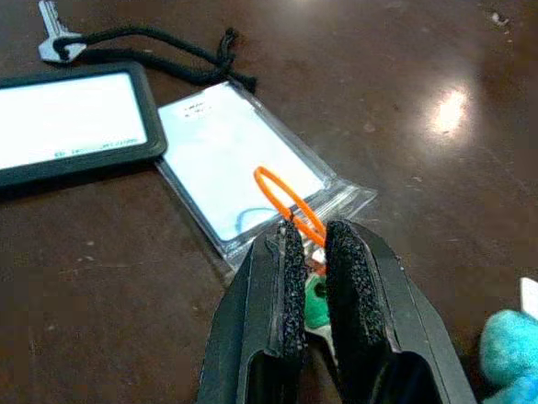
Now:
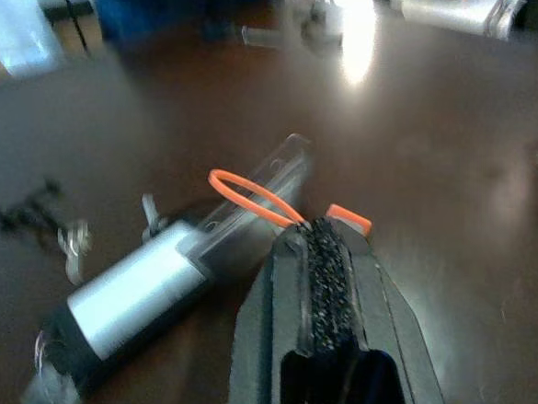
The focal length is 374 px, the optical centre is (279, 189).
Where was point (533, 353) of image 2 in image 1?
[433, 183]
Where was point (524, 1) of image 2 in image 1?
out of view
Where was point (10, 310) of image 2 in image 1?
out of view
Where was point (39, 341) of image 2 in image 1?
out of view
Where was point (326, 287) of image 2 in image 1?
on the gripper
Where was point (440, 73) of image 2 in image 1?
out of view
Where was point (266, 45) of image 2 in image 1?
out of view
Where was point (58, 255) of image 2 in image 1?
out of view
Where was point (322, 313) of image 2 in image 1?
on the gripper
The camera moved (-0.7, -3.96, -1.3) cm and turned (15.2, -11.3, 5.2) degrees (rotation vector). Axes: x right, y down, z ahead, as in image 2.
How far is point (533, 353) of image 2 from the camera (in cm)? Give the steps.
Match in image 1: (433, 183)
Lens distortion: small
With the camera's turn undone = (433, 183) rotated by (-15.2, 11.3, -5.2) degrees = (538, 270)
Parallax in y = 270 - 353 = -83 px
Pixels from centre = 270 - 189 = 81 px
Depth = (focal length · move down - pixels from centre · move ahead) / parallax = (374 · (-3.96) - 81 · (-1.3)) / (-83) = (-1481.04 - (-105.3)) / (-83) = -1375.74 / (-83) = 16.6 cm
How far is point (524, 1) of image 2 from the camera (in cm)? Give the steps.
Match in image 1: out of view, so can't triangulate
Depth by eye ≈ 77.7 cm
